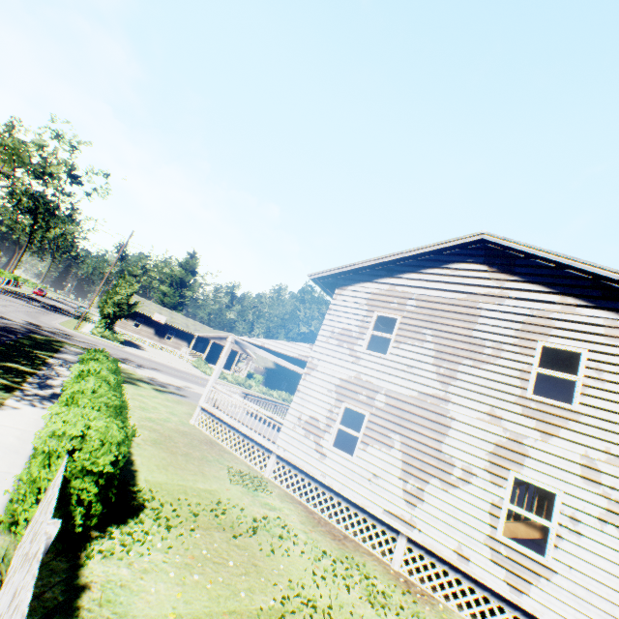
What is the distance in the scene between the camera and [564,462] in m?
7.33

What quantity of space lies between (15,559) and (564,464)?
10277 millimetres

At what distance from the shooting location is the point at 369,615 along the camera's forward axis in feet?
19.5

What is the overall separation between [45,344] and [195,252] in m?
48.7

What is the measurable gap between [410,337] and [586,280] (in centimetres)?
498

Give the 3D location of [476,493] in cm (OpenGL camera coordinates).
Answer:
(429, -474, -796)

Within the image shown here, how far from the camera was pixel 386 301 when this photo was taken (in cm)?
1159

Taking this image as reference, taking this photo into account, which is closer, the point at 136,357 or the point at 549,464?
the point at 549,464

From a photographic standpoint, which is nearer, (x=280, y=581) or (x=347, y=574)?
(x=280, y=581)

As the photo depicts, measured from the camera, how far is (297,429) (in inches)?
448

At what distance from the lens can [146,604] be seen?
169 inches

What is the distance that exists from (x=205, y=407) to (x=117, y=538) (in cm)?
904

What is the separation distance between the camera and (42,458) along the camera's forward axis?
16.8 feet

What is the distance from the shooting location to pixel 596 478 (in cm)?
696

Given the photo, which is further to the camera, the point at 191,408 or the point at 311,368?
the point at 191,408

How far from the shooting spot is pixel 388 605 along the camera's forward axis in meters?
6.49

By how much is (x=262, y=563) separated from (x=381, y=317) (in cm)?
1120

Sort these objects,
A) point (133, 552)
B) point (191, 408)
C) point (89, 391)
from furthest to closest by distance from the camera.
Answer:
point (191, 408)
point (89, 391)
point (133, 552)

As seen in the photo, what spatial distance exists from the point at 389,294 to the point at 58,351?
18.7m

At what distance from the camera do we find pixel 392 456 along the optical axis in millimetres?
9344

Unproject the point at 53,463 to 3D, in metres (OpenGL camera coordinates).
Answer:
(-3.74, -2.26, -4.53)

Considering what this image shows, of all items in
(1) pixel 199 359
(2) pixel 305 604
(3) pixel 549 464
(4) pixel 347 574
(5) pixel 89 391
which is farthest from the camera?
(1) pixel 199 359

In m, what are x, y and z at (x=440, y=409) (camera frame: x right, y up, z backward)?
(3.88, -2.97, -9.17)
